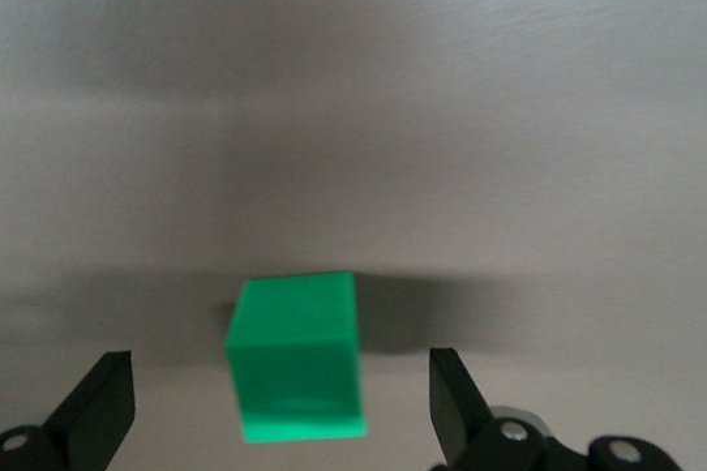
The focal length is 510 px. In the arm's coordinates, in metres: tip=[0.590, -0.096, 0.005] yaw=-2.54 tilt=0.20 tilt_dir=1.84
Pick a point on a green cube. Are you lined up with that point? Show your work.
Green cube: at (295, 359)
Where the gripper would land: (281, 358)
Error right in the picture ~ 0.007 m
Error up in the picture ~ 0.017 m
Picture right, in the arm's axes = (cos(yaw), sin(yaw)) = (cos(-2.54), sin(-2.54)) = (-0.824, -0.566)
Picture up, in the arm's axes = (-sin(yaw), cos(yaw)) = (0.566, -0.824)
Move = error right * picture right + error up * picture up = 0.007 * (-0.824, -0.566) + 0.017 * (0.566, -0.824) = (0.004, -0.018) m
New position = tip + move = (0.590, -0.096) + (0.004, -0.018) = (0.594, -0.114) m
Distance to move = sqrt(0.004**2 + (-0.018)**2) = 0.018 m
Lined up (within 0.02 m)? 0.018 < 0.02, so yes
